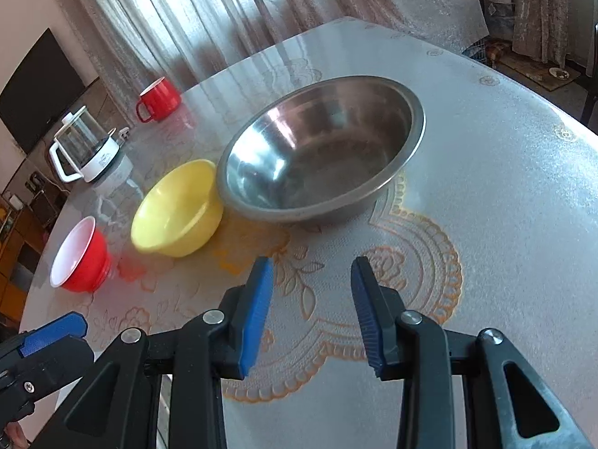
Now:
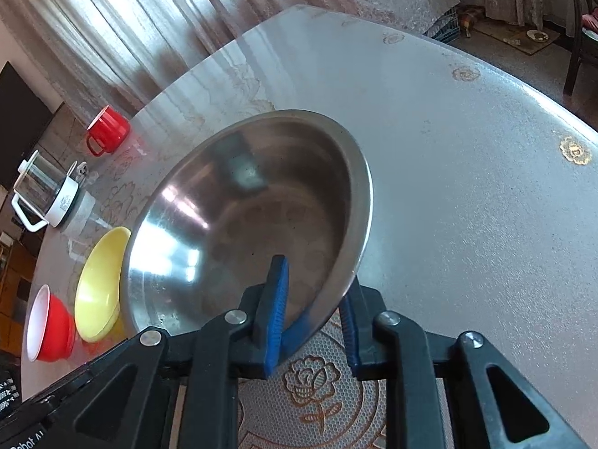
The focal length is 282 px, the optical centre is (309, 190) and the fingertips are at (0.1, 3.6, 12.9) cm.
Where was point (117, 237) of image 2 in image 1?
[191, 167]
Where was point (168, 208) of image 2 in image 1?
[270, 123]
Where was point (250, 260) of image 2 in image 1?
[322, 175]
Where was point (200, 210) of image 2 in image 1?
[290, 134]
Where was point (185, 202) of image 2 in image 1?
[282, 124]
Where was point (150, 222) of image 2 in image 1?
[254, 130]
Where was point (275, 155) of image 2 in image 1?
[351, 106]
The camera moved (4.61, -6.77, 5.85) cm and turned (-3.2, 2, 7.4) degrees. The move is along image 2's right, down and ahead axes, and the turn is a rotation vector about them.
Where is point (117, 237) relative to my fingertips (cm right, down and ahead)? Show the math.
In image 1: (191, 167)
Lens distortion: too large to triangulate
Depth by eye: about 22.8 cm
Right of the camera: about -18.9 cm
Down from the camera: about 4.7 cm
Offset = (right, down, depth) - fingertips = (-18.9, 4.7, 22.8) - (0.1, 3.6, 12.9) = (-19.0, 1.1, 9.9) cm
If I closed now, would that point be between the fingertips? no
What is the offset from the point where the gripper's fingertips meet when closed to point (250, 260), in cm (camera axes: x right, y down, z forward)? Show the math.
In image 1: (322, 175)
Lens distortion: small
Corrected for the turn = (322, 175) rotated by (3.2, -2, -7.4) degrees = (309, 158)
Shift in y = 158 - 260 = -102 px
Pixels from centre = 158 - 190 = -32 px
Depth = (focal length * move down - pixels from centre * move ahead) / shift = (282 * (-6.77) - (-32) * 5.85) / (-102) = (-1909.14 - (-187.2)) / (-102) = -1721.94 / (-102) = 16.9 cm
Right of the camera: about -3.7 cm
Down from the camera: about 4.3 cm
Offset = (right, down, depth) - fingertips = (-3.7, 4.3, 16.9) - (0.1, 3.6, 12.9) = (-3.8, 0.7, 4.0) cm
If I closed now, would that point be between the fingertips? no
